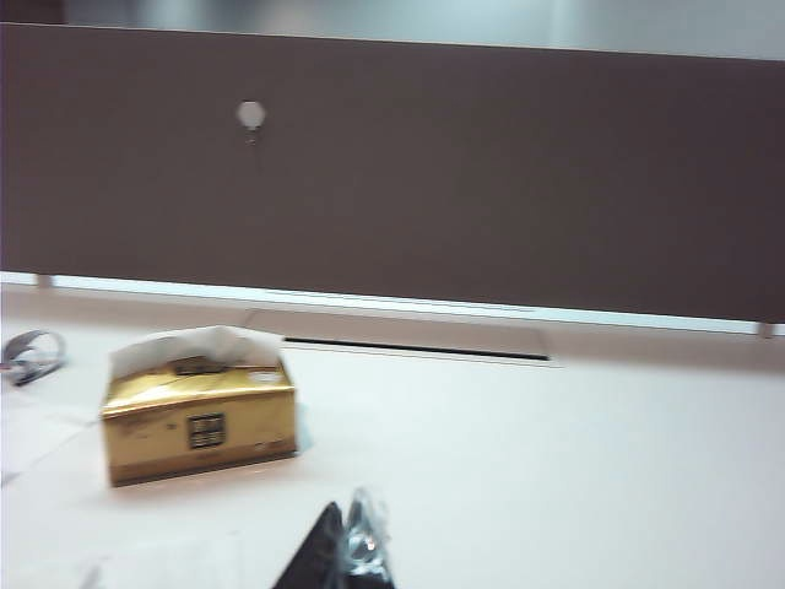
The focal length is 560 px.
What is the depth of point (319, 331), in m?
0.687
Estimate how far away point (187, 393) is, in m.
0.405
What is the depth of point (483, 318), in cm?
75.8
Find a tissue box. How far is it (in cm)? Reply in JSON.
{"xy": [187, 416], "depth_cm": 40.2}
